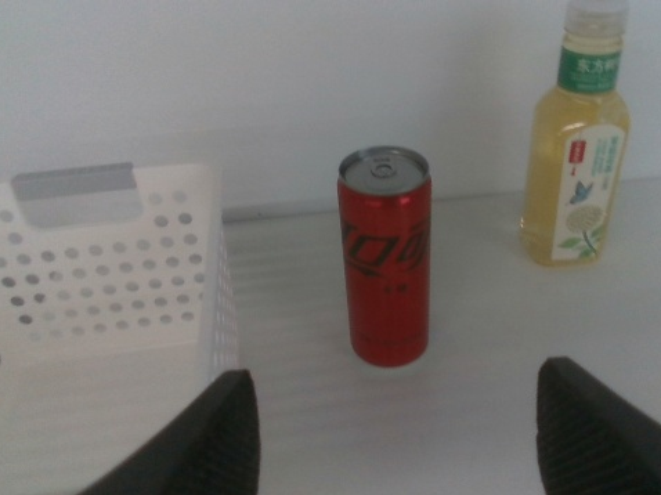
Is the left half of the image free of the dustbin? No
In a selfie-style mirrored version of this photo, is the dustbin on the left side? No
